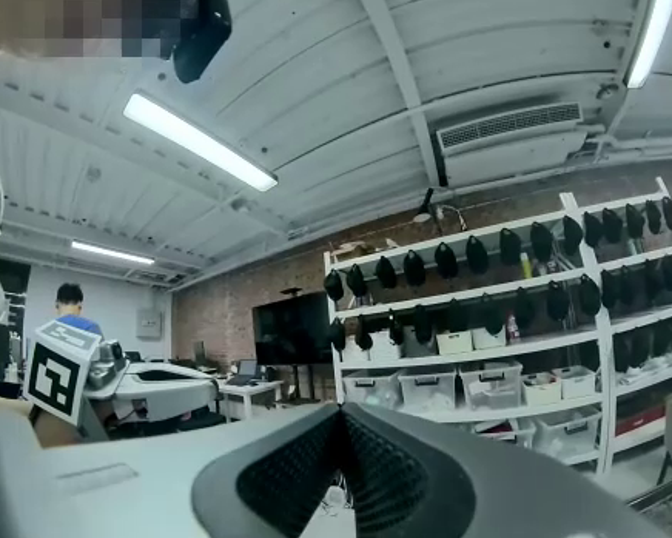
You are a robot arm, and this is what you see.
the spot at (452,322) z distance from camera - 1.44 m
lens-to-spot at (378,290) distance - 2.45 m
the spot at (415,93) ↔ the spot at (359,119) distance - 0.53 m
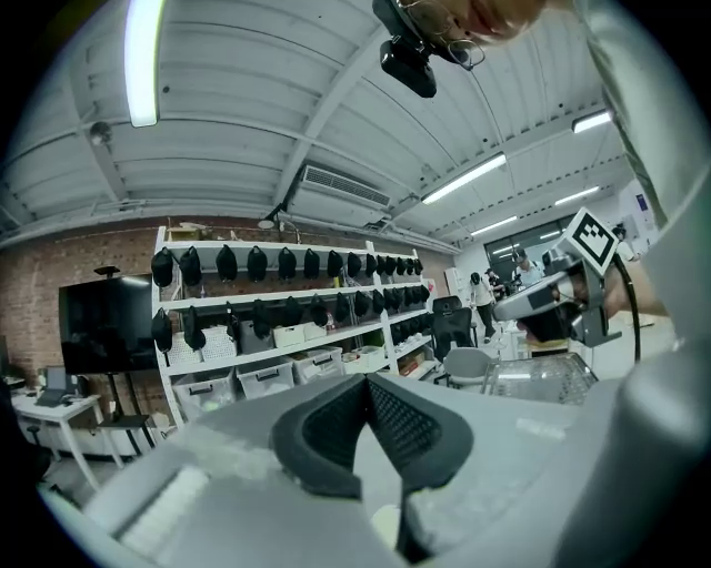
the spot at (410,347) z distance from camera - 2.03 m
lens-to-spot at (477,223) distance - 3.47 m
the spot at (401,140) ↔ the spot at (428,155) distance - 0.45 m
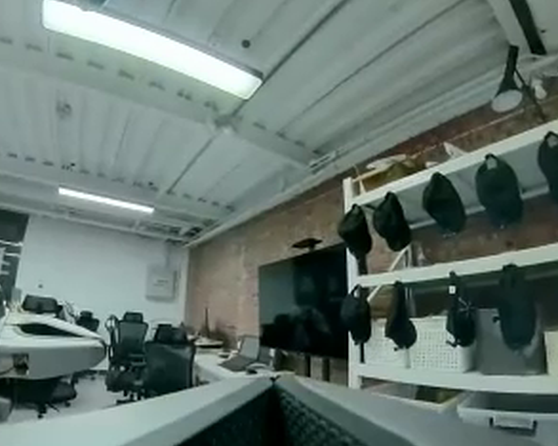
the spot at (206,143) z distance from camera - 2.86 m
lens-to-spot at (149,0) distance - 1.34 m
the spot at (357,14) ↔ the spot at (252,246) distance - 2.81 m
